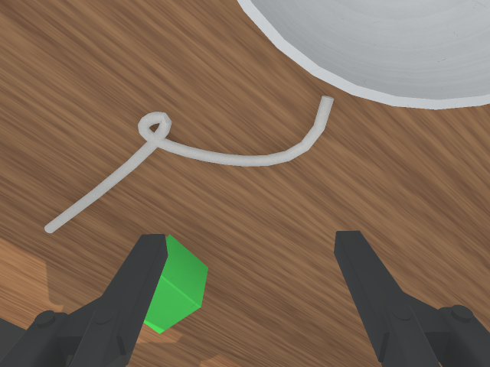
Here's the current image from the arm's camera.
Prompt: Does the cube lie left or right of the jaws?
1. right
2. left
Response: 2

Prompt: Which is the closer one to the gripper tips, the spot at (258,363) or the spot at (44,21)?
1. the spot at (258,363)
2. the spot at (44,21)
Response: 2

Prompt: After a 4cm push forward along its pointing axis, is the end effector still shy of the cube?
1. No
2. Yes
Response: 1

Prompt: Are my fingertips within 20cm of the spot at (57,15)?
1. Yes
2. No
Response: 1

Prompt: In the wrist-mounted camera's frame, is an up or a down shift needed to point at the cube?
1. up
2. down
Response: 2

